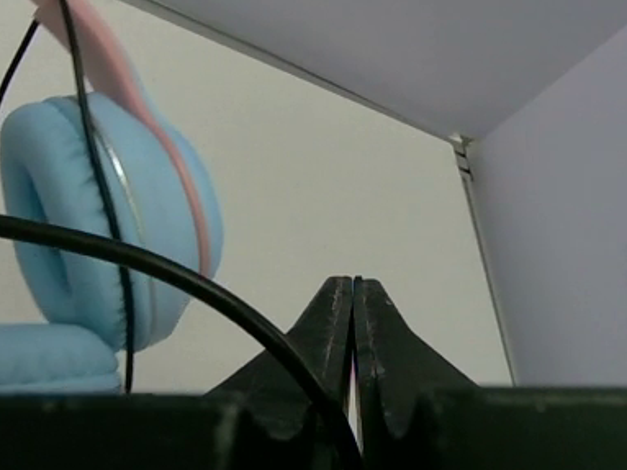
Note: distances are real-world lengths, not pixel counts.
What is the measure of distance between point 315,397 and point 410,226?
694mm

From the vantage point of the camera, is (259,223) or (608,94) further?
(608,94)

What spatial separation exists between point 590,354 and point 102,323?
0.668 meters

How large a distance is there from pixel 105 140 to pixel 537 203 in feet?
2.442

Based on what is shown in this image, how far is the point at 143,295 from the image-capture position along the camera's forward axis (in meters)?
0.201

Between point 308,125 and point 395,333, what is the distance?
658 mm

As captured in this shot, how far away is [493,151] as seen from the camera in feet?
3.078

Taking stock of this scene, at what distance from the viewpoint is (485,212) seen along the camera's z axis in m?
0.913

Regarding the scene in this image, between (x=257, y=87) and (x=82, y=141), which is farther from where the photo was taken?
(x=257, y=87)

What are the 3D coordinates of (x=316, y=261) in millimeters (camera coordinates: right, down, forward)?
(4, 26, 650)

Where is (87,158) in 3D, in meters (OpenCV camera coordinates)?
(-0.069, -0.024, 0.199)

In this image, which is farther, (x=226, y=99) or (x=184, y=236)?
(x=226, y=99)

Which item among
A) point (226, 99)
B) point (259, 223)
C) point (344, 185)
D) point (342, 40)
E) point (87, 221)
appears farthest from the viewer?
point (342, 40)

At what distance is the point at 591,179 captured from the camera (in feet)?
2.586

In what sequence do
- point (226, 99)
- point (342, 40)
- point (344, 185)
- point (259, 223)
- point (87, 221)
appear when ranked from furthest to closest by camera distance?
1. point (342, 40)
2. point (344, 185)
3. point (226, 99)
4. point (259, 223)
5. point (87, 221)

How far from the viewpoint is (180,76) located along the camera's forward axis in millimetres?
667

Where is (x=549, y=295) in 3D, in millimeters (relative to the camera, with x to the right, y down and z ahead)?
(298, 76, 803)

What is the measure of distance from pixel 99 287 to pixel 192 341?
1.101 ft

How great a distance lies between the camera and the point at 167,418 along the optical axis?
34 millimetres

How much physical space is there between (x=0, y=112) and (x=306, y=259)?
0.299 metres

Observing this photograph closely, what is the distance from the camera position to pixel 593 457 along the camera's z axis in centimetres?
3.1

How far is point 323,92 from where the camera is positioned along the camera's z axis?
0.794m

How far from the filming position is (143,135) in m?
0.213
